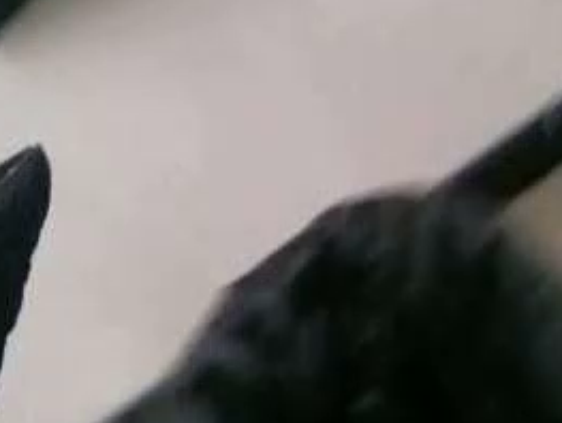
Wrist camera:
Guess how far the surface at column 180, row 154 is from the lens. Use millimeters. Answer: Maybe 687 millimeters.
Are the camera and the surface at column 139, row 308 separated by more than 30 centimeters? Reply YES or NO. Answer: YES.
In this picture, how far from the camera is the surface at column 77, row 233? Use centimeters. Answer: I'd estimate 74.0 centimeters.
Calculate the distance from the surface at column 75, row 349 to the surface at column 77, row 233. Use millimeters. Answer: Just about 142 millimeters.
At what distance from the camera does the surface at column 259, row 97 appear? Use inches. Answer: It's 25.5 inches away.
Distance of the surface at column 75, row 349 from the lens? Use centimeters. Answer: Depth: 83.1 centimeters.
